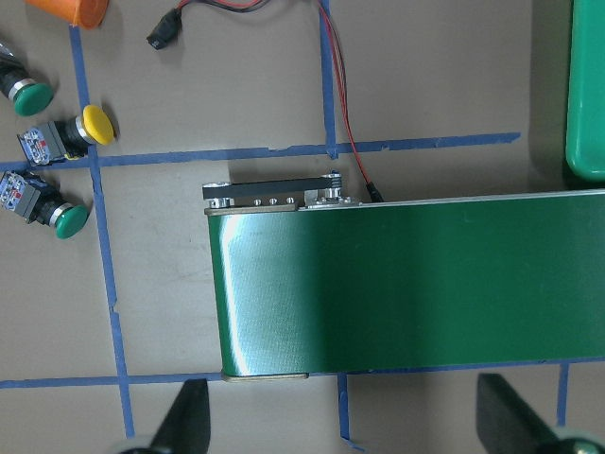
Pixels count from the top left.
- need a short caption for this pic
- Conveyor and push buttons on a taped surface
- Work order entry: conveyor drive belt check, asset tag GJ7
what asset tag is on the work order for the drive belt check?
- The asset tag is GJ7.
- Is the yellow button located at (93, 122) more than 80 centimeters from where the picture was taken? Reply YES or NO.
- NO.
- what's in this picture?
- A top-down view of a green conveyor belt on a grey surface marked with blue tape, with three push buttons to the left, some wires, an orange item at the top edge and dark gripper fingers at the bottom.
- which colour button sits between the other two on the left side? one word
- Yellow
